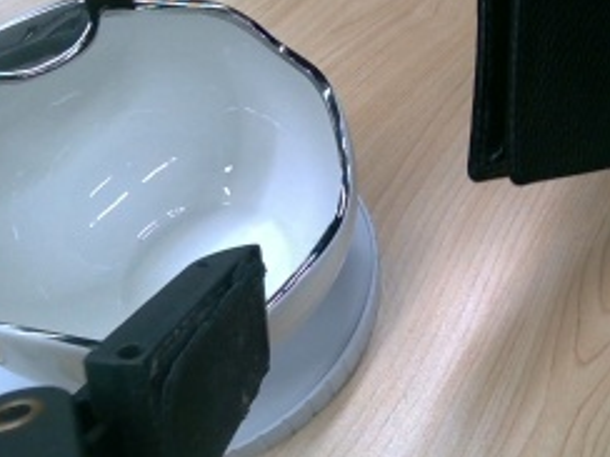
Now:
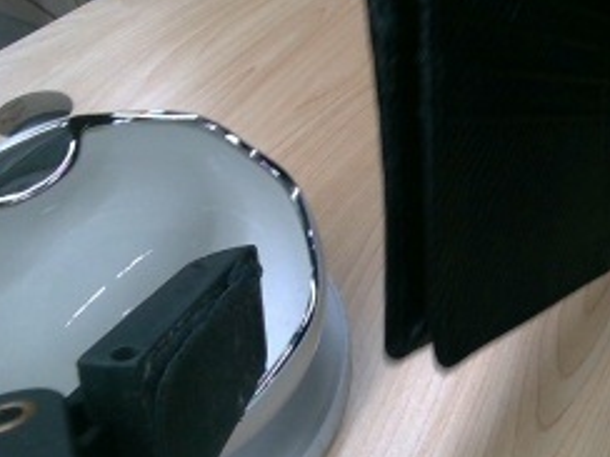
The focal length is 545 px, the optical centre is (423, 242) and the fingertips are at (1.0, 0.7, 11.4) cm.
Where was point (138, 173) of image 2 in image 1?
[163, 70]
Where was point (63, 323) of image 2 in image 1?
[86, 224]
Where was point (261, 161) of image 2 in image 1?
[290, 57]
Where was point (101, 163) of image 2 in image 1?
[123, 55]
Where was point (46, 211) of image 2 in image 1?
[65, 98]
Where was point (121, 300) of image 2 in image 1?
[145, 207]
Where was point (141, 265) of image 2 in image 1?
[165, 172]
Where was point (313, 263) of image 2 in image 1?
[344, 168]
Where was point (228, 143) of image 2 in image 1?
[256, 37]
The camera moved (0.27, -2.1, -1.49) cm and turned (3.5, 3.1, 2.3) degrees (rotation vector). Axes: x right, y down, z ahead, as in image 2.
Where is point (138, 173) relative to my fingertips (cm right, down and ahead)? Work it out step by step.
Same point in image 1: (163, 70)
Lens distortion: small
Without the rotation = (163, 70) rotated by (-3.5, -3.1, -2.3) degrees = (124, 113)
Disparity in y = 113 - 173 = -60 px
Pixels from centre = 113 - 242 = -129 px
Depth = (focal length * move down - pixels from centre * move ahead) / disparity = (545 * (-2.1) - (-129) * (-1.49)) / (-60) = (-1144.5 - 192.21) / (-60) = -1336.71 / (-60) = 22.3 cm
Right of the camera = (x - centre x) * depth / focal length = (138 - 423) * 22.3 / 545 = -11.7 cm
Down from the camera = (y - centre y) * depth / focal length = (173 - 242) * 22.3 / 545 = -2.8 cm
From the fingertips = (right, down, depth) - fingertips = (-11.7, -2.8, 22.3) - (1.0, 0.7, 11.4) = (-12.7, -3.5, 10.9) cm
Between the fingers? no
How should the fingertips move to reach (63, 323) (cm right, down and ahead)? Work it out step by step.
Same point in image 1: (86, 224)
Lens distortion: small
Without the rotation = (86, 224) rotated by (-3.5, -3.1, -2.3) degrees = (44, 272)
Disparity in y = 272 - 323 = -51 px
Pixels from centre = 272 - 242 = 30 px
Depth = (focal length * move down - pixels from centre * move ahead) / disparity = (545 * (-2.1) - 30 * (-1.49)) / (-51) = (-1144.5 - (-44.7)) / (-51) = -1099.8 / (-51) = 21.6 cm
Right of the camera = (x - centre x) * depth / focal length = (63 - 423) * 21.6 / 545 = -14.3 cm
Down from the camera = (y - centre y) * depth / focal length = (323 - 242) * 21.6 / 545 = 3.2 cm
From the fingertips = (right, down, depth) - fingertips = (-14.3, 3.2, 21.6) - (1.0, 0.7, 11.4) = (-15.3, 2.5, 10.2) cm
Between the fingers? no
